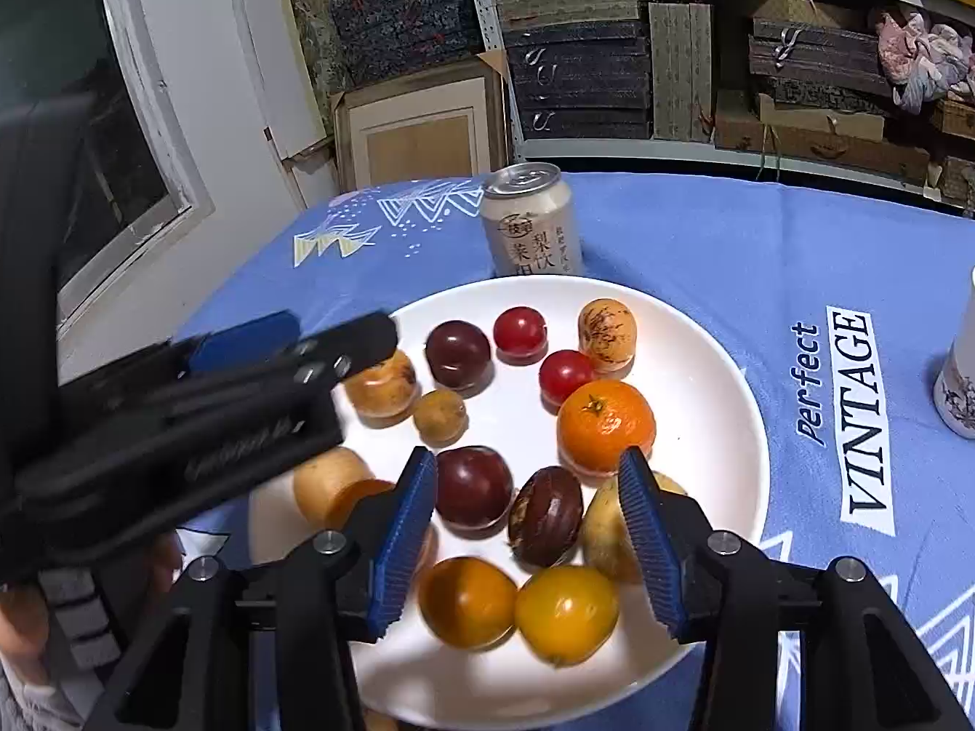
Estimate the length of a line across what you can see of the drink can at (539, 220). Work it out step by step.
Real size ≈ 6.0 cm
Edge pixels: (484, 229), (574, 215)
Size in pixels = √((574 − 484)² + (229 − 215)²) = 91 px
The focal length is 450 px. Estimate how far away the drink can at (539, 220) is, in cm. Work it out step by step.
Depth = focal length × real size ÷ size in pixels = 450 × 6.0 ÷ 91 = 29.7 cm
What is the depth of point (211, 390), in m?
0.079
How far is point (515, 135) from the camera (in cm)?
121.6
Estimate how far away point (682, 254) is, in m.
0.329
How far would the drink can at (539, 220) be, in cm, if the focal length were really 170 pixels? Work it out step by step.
Depth = focal length × real size ÷ size in pixels = 170 × 6.0 ÷ 91 = 11.2 cm
